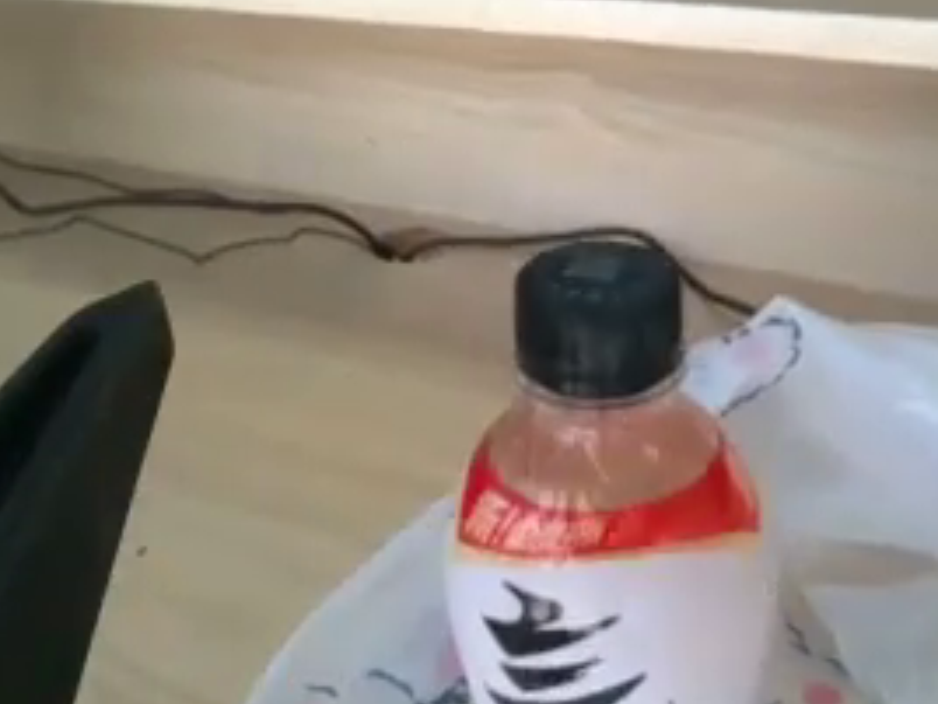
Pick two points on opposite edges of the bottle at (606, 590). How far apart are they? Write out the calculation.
Physical size ≈ 5.3 cm
Endpoints: (446, 590), (775, 590)
Apparent size = 775 - 446 = 329 px
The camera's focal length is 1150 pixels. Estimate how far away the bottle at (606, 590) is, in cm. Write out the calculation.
Depth = focal length * physical size / apparent size = 1150 * 5.3 / 329 = 18.5 cm
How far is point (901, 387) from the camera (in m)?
0.368
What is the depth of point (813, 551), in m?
0.391
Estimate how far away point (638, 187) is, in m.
0.607
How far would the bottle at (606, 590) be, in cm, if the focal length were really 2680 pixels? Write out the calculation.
Depth = focal length * physical size / apparent size = 2680 * 5.3 / 329 = 43.2 cm
